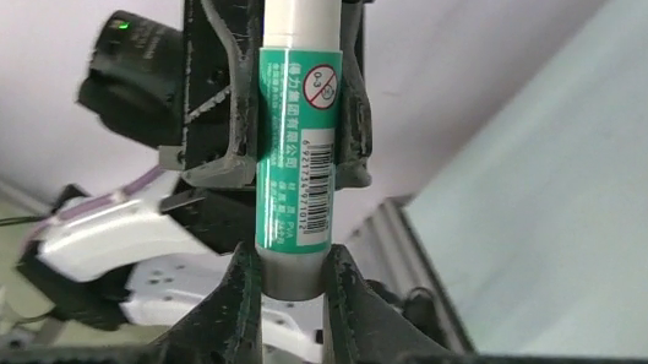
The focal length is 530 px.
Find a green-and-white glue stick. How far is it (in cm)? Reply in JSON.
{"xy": [299, 61], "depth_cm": 11.5}
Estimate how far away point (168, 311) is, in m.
0.491
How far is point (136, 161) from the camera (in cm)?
71.8
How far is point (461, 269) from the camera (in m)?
0.597
